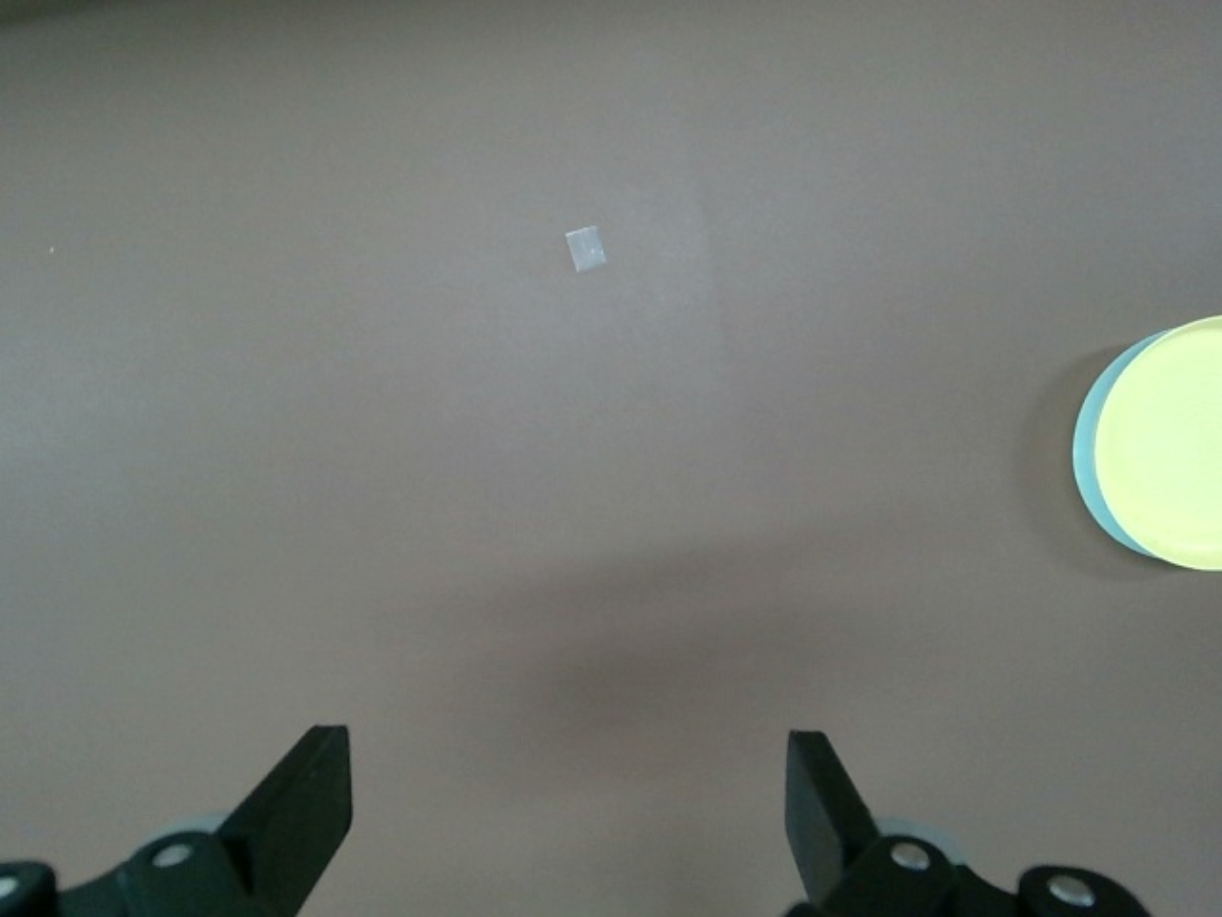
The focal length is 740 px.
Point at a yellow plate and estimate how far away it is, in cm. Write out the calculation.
Position in the image: (1169, 444)
Edge pixels: (1158, 341), (1158, 556)
Size in the image = 556 - 341 = 215 px
Actual size: about 16.2 cm
Distance from the camera = focal length * actual size / size in the image = 740 * 16.2 / 215 = 55.8 cm
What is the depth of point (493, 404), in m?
0.57
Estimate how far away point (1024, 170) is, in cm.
54.0
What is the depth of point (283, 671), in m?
0.61
